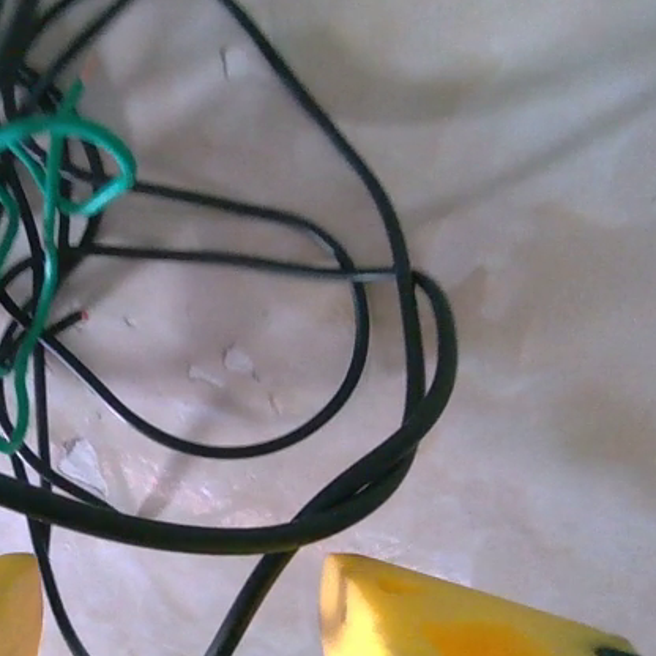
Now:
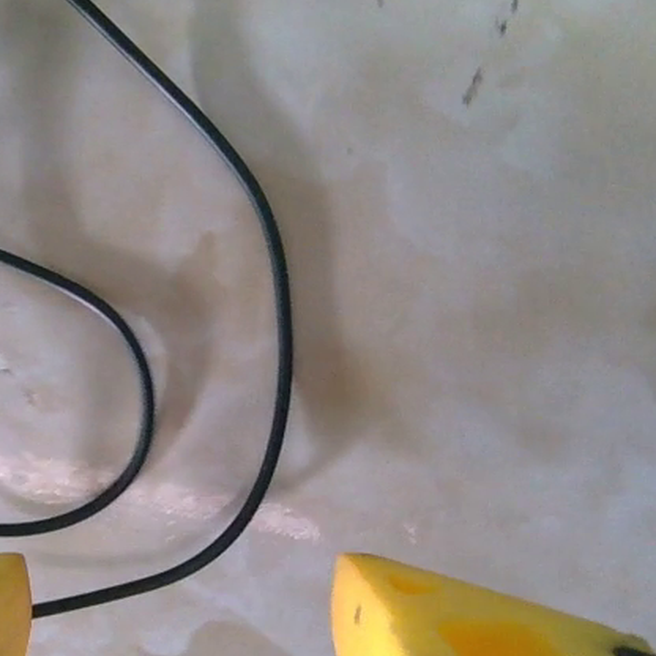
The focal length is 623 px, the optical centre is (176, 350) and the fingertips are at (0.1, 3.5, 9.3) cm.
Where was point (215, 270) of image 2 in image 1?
[483, 305]
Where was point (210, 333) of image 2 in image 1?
[462, 366]
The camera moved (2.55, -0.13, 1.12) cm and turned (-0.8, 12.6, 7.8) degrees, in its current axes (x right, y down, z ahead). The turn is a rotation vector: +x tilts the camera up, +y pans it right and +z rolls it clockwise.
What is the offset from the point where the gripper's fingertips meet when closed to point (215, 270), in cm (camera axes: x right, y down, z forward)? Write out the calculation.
In image 1: (483, 305)
Lens distortion: small
Without the rotation = (483, 305) rotated by (0.8, -12.6, -7.8) degrees = (319, 271)
Shift in x = 319 - 215 = 104 px
Pixels from centre = 319 - 176 = 143 px
Depth = (focal length × move right - pixels from centre × move ahead) / shift = (623 × 2.55 - 143 × 1.12) / 104 = (1588.65 - 160.16) / 104 = 1428.49 / 104 = 13.7 cm
Right of the camera = (x - centre x) × depth / focal length = (215 - 176) × 13.7 / 623 = 0.9 cm
Down from the camera = (y - centre y) × depth / focal length = (270 - 350) × 13.7 / 623 = -1.8 cm
From the fingertips = (right, down, depth) - fingertips = (0.9, -1.8, 13.7) - (0.1, 3.5, 9.3) = (0.8, -5.3, 4.4) cm
Would closing now pinch that exact spot? no
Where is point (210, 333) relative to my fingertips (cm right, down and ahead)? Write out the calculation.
In image 1: (462, 366)
Lens distortion: small
Without the rotation = (462, 366) rotated by (0.8, -12.6, -7.8) degrees = (308, 329)
Shift in x = 308 - 210 = 98 px
Pixels from centre = 308 - 176 = 132 px
Depth = (focal length × move right - pixels from centre × move ahead) / shift = (623 × 2.55 - 132 × 1.12) / 98 = (1588.65 - 147.84) / 98 = 1440.81 / 98 = 14.7 cm
Right of the camera = (x - centre x) × depth / focal length = (210 - 176) × 14.7 / 623 = 0.8 cm
Down from the camera = (y - centre y) × depth / focal length = (333 - 350) × 14.7 / 623 = -0.4 cm
From the fingertips = (right, down, depth) - fingertips = (0.8, -0.4, 14.7) - (0.1, 3.5, 9.3) = (0.7, -3.9, 5.4) cm
Would closing now pinch that exact spot? no
